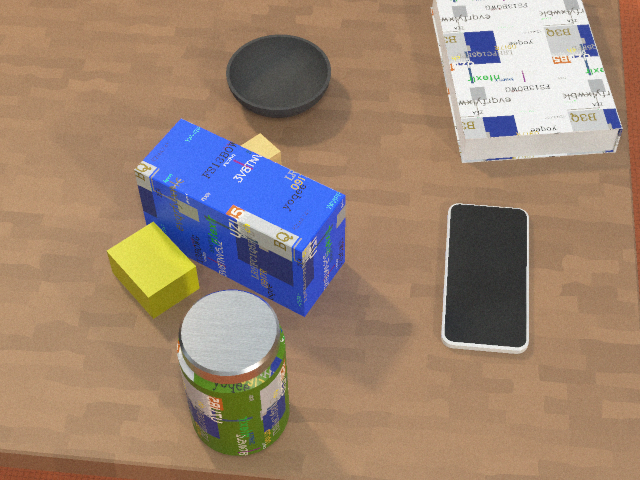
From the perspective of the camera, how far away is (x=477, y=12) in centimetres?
107.7

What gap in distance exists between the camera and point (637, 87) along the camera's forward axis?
2.225 m

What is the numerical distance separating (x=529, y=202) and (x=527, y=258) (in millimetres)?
66

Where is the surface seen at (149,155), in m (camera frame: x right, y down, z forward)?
(-0.135, -0.067, 0.899)

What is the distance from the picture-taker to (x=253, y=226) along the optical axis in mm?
857

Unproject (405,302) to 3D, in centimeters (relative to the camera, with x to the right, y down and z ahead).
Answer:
(6.9, 5.1, 92.3)

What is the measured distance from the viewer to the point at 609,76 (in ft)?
3.511

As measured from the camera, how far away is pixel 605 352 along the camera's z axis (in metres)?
0.893

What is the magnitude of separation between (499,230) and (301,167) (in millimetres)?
184

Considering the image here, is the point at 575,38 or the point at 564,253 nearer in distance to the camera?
the point at 564,253

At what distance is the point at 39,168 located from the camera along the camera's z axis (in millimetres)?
1011

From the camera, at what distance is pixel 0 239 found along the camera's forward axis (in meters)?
0.965

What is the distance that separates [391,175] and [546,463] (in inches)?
11.59

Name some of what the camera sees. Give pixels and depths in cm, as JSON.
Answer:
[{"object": "bowl", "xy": [278, 75], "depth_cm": 107.0}, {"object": "box", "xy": [244, 215], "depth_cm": 86.3}]

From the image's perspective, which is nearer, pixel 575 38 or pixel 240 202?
pixel 240 202

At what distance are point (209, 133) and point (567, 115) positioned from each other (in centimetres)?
31.9

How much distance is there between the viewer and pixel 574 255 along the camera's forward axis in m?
0.949

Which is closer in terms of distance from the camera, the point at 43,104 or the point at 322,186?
the point at 322,186
